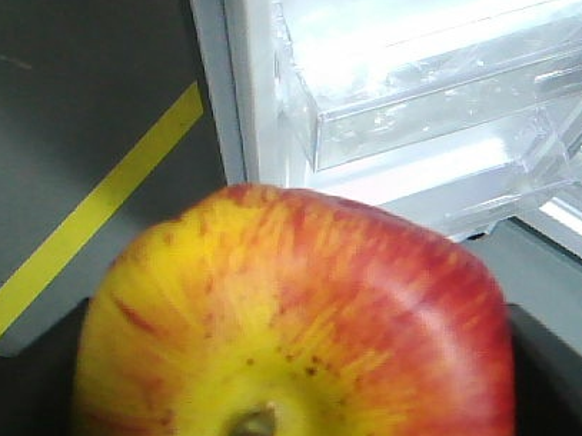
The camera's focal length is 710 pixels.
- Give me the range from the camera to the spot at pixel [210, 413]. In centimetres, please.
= 9.3
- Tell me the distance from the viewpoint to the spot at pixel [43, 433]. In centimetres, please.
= 8.3
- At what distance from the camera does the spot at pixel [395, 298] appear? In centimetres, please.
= 9.5
